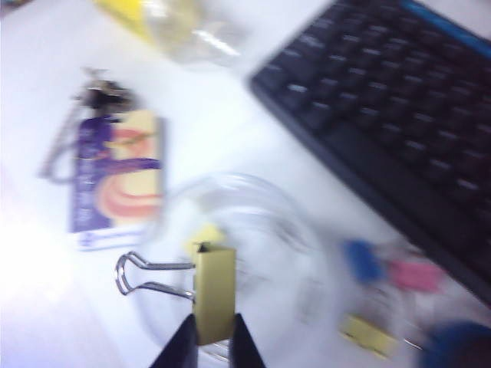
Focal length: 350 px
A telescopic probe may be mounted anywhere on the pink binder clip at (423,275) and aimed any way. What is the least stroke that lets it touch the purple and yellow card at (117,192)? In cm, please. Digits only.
16.2
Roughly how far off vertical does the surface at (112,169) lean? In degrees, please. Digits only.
87
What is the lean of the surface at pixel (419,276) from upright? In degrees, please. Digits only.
73
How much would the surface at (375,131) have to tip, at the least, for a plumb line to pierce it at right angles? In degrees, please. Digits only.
6
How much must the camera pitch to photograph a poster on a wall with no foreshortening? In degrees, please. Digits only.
65
